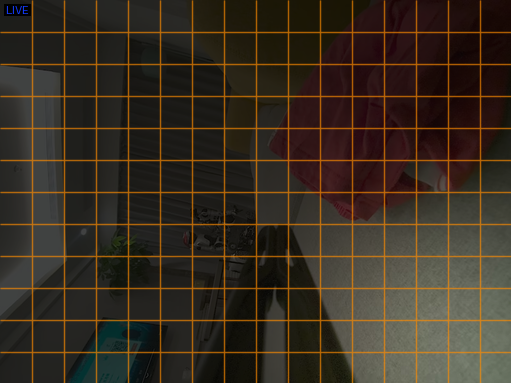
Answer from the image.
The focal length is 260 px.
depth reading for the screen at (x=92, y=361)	243 centimetres
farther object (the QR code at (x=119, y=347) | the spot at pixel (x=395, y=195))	the QR code at (x=119, y=347)
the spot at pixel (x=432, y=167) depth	16 centimetres
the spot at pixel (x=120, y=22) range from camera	252 centimetres
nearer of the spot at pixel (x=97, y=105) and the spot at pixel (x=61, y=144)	the spot at pixel (x=61, y=144)
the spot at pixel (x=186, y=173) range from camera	403 centimetres
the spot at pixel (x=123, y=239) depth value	364 centimetres
